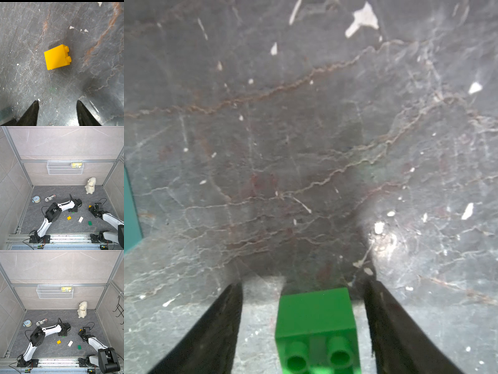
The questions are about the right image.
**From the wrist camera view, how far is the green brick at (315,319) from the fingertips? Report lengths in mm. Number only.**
14

